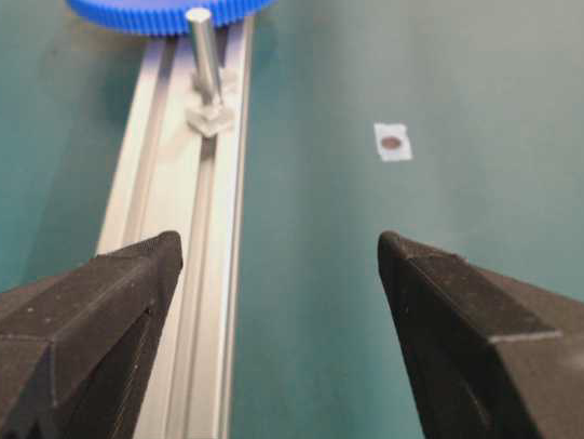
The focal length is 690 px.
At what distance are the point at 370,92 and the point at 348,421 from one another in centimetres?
22.5

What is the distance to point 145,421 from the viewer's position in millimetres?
260

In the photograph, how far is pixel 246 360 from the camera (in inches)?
12.00

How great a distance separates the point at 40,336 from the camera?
10.1 centimetres

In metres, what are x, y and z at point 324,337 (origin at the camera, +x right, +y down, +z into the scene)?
(0.015, 0.054, 0.311)

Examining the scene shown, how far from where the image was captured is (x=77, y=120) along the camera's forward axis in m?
0.43

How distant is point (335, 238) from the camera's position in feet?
1.15

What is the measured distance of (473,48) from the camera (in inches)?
18.28

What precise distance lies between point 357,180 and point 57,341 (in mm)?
289

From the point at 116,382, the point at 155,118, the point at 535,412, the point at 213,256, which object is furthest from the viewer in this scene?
the point at 155,118

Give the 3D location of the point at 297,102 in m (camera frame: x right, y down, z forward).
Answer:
(0.003, -0.074, 0.432)

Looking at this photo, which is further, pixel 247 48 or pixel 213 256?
pixel 247 48

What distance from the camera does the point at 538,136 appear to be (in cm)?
39.8

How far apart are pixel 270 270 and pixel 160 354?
0.08m

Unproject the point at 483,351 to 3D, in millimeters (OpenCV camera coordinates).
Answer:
(29, 20, 103)

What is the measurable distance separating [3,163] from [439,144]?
10.05 inches

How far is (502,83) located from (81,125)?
265mm

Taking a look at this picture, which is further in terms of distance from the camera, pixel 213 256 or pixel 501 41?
pixel 501 41

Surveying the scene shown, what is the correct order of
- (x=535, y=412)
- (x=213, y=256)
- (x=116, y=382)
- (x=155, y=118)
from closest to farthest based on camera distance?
(x=535, y=412) < (x=116, y=382) < (x=213, y=256) < (x=155, y=118)

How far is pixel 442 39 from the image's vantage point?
0.47m

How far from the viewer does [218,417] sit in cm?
26.2

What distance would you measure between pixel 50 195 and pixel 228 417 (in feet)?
0.58
